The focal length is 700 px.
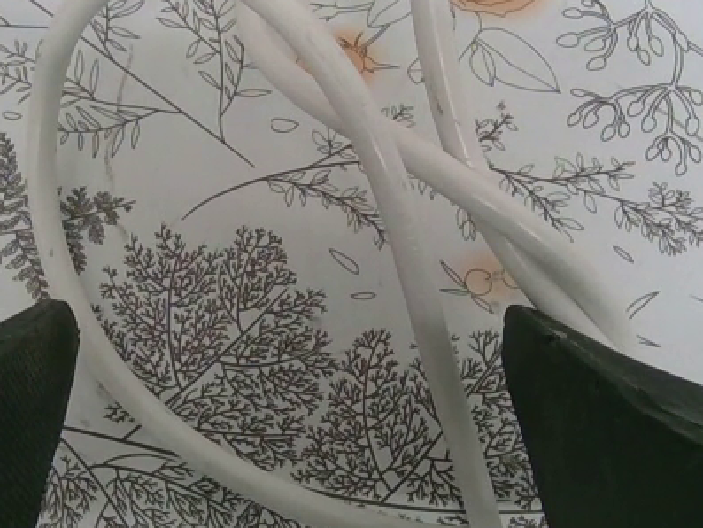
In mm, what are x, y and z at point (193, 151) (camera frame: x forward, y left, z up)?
(177, 41, 29)

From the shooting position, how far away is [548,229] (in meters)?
0.18

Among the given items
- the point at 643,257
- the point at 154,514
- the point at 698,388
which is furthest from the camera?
the point at 643,257

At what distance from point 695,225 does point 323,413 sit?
0.10 metres

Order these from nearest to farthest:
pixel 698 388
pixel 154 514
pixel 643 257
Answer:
pixel 698 388, pixel 154 514, pixel 643 257

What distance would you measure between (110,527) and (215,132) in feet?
0.33

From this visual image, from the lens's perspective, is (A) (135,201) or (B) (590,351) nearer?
(B) (590,351)

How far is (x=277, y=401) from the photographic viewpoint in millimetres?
167

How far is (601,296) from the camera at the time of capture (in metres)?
0.18

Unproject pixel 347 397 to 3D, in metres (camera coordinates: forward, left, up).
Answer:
(0.168, 0.001, -0.032)

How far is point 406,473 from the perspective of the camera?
0.545ft

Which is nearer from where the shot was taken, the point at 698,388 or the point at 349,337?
the point at 698,388

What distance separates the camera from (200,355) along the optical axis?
167 mm

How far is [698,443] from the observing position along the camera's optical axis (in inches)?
3.19

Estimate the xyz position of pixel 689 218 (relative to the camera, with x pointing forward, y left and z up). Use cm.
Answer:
(18.4, -8.5, 1.2)

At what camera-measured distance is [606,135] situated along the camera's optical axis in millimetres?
187

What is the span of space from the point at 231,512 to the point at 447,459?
5.2 centimetres

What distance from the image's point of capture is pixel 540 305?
0.17 meters

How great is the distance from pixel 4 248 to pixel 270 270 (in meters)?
0.07

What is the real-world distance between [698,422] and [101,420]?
12.7 cm

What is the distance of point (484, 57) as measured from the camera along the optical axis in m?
0.19

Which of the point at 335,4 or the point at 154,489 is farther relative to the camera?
the point at 335,4
